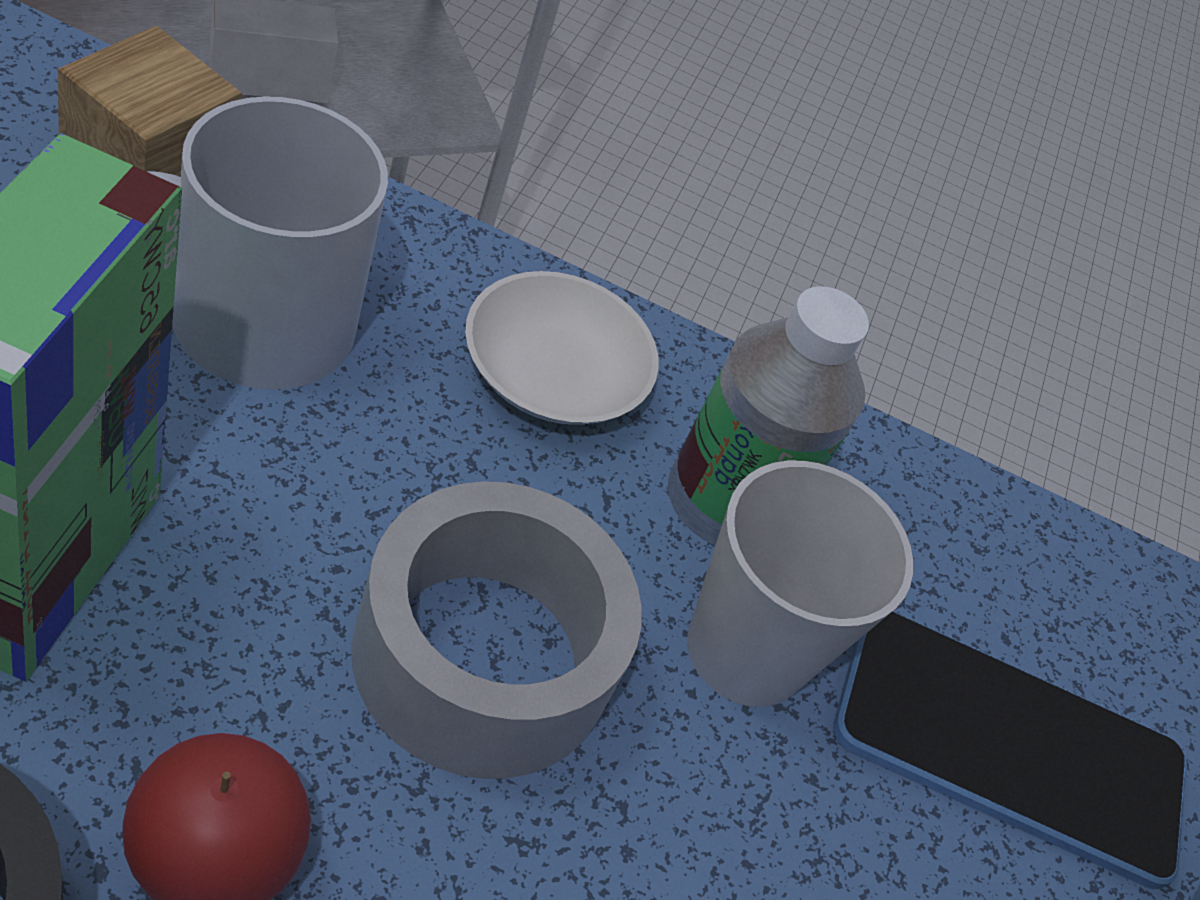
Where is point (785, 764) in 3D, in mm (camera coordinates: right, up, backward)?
(75, -127, -607)

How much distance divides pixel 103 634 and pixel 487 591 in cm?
15.1

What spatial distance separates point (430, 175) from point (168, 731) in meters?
1.604

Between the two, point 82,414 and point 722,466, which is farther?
point 722,466

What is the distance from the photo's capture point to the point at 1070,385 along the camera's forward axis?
2164 millimetres

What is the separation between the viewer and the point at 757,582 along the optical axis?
55.2cm

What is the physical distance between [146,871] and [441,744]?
0.381 feet

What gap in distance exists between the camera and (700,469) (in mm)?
645

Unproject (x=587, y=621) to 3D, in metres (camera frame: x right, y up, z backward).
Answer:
(-0.005, -0.068, -0.594)

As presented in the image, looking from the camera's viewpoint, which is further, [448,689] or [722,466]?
[722,466]

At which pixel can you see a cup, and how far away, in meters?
(808, 565), 0.626 meters

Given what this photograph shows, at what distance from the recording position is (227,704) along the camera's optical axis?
558mm

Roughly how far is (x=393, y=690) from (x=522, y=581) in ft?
0.299

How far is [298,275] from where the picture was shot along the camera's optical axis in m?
0.600

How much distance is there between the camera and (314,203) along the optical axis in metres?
0.669

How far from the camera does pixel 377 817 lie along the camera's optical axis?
0.547 m

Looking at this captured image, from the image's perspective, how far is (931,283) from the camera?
2220 mm

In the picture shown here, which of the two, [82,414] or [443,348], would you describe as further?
[443,348]
